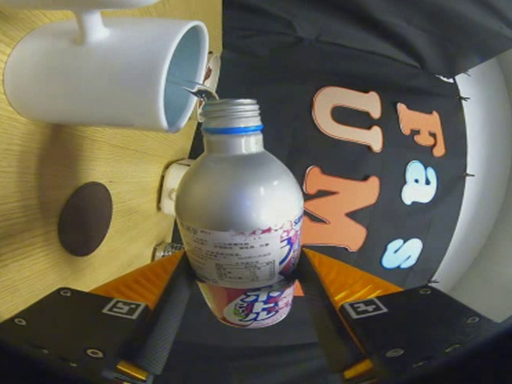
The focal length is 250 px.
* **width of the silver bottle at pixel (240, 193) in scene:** 5.8 cm
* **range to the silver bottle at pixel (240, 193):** 10.0 cm
